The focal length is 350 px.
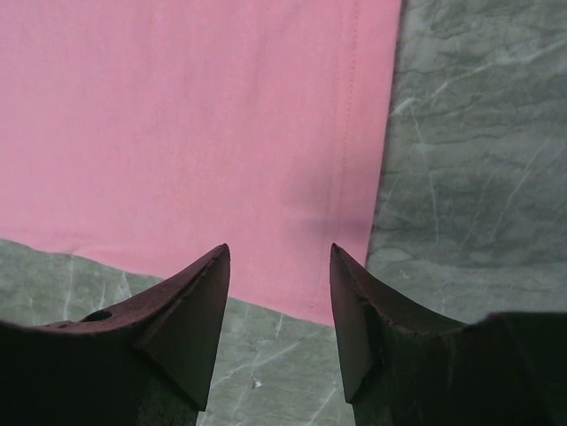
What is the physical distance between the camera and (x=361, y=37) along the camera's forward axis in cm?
14.5

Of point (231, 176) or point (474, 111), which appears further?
point (231, 176)

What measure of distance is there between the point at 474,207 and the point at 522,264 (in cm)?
3.6

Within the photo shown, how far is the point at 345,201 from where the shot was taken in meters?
0.174

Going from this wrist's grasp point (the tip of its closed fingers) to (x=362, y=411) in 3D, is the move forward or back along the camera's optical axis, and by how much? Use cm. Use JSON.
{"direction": "back", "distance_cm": 7.1}

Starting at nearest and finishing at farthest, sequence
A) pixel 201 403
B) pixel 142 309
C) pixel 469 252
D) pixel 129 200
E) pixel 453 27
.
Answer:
pixel 142 309 → pixel 201 403 → pixel 453 27 → pixel 469 252 → pixel 129 200

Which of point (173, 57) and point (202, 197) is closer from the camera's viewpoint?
point (173, 57)

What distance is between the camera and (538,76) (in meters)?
0.133

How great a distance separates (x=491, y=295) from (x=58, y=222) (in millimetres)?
274

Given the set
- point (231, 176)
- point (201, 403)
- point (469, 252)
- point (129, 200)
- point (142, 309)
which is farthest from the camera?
point (129, 200)

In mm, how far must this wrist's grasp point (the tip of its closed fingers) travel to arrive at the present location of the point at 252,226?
51

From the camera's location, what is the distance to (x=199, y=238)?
0.211 m

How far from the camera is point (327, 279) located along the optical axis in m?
0.195

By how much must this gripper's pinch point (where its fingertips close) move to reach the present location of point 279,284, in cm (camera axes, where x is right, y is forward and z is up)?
(-0.1, 5.7, -2.5)

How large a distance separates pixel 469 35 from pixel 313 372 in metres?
0.202

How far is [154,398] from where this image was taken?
0.234 ft

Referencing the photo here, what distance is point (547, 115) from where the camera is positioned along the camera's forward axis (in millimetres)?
137

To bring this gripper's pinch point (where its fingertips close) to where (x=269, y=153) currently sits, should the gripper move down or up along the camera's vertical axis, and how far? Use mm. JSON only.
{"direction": "up", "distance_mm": 47}

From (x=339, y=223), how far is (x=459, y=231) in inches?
2.24

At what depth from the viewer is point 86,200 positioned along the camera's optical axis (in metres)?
0.227

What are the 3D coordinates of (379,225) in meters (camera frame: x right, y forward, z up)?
(0.045, 0.175, -0.007)

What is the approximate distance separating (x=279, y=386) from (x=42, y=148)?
222mm

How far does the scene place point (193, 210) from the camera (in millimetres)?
205

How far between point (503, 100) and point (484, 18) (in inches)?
1.28

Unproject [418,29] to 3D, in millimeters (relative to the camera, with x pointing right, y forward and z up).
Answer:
(52, 139, 73)

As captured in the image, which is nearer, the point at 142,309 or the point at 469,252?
the point at 142,309

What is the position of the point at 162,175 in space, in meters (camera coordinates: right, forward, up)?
(-0.074, 0.202, 0.021)
